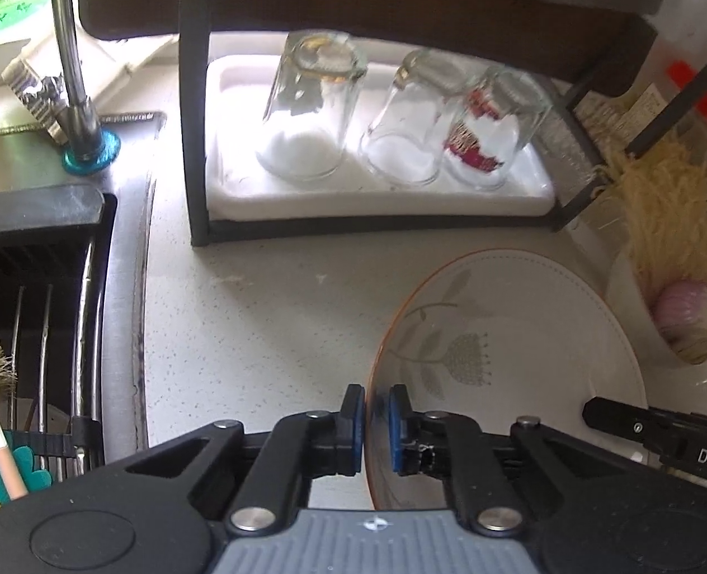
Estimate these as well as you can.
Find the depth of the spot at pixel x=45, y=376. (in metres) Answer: 0.228
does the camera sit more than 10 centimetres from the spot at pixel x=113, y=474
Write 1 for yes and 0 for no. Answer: 0
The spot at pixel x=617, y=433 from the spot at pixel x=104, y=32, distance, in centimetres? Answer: 37.2
